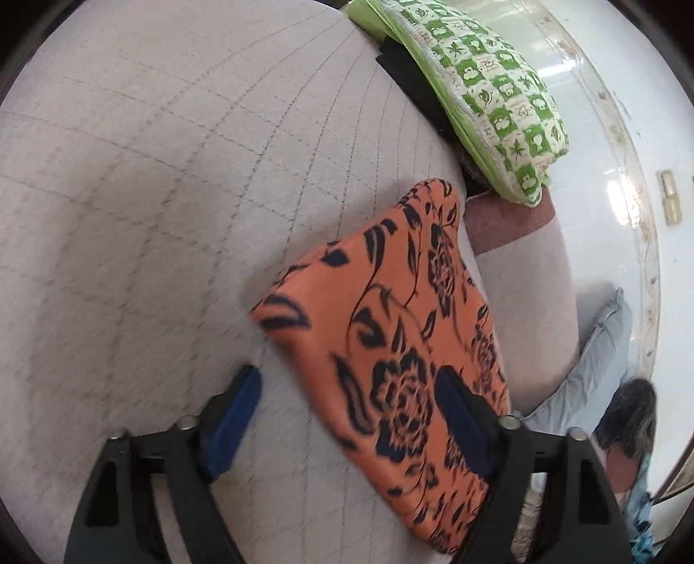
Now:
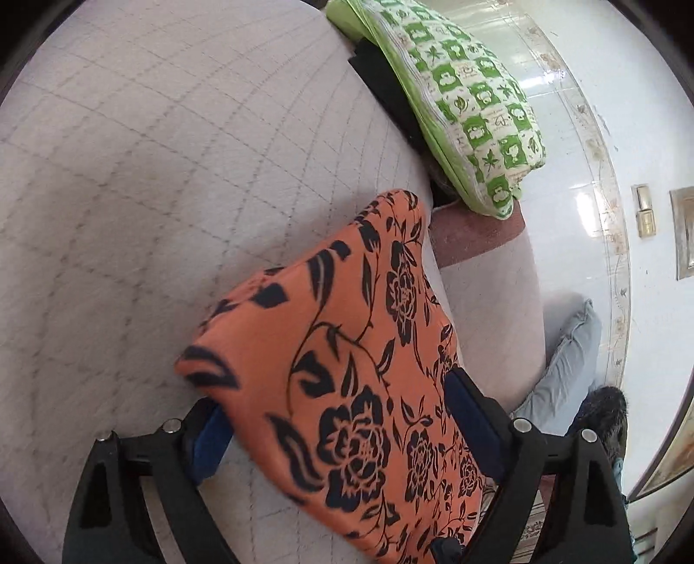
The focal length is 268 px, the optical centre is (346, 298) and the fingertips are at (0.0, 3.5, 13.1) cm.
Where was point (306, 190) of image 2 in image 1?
[353, 179]
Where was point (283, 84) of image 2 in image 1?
[322, 85]
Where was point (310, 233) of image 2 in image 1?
[360, 216]
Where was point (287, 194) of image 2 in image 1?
[338, 182]
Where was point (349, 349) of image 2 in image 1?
[398, 311]
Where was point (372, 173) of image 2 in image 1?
[409, 164]
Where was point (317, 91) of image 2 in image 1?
[352, 90]
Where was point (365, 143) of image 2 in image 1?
[399, 137]
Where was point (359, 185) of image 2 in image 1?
[398, 175]
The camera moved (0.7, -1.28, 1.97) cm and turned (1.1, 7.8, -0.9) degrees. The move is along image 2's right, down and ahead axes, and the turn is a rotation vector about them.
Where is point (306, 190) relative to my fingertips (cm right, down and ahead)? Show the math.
In image 1: (353, 179)
Lens distortion: too large to triangulate
Depth by eye ≈ 15.2 cm
Right of the camera ≈ -2.4 cm
Down from the camera ≈ -6.6 cm
Offset = (right, down, depth) − fingertips = (-2.4, -6.6, 15.2) − (0.0, 3.5, 13.1) = (-2.4, -10.1, 2.1) cm
Would closing now pinch that exact spot? no
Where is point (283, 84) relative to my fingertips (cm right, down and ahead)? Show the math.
In image 1: (322, 85)
Lens distortion: too large to triangulate
Depth by eye ≈ 15.0 cm
Right of the camera ≈ -4.7 cm
Down from the camera ≈ -16.1 cm
Offset = (right, down, depth) − fingertips = (-4.7, -16.1, 15.0) − (0.0, 3.5, 13.1) = (-4.7, -19.6, 1.9) cm
Would closing now pinch that exact spot? no
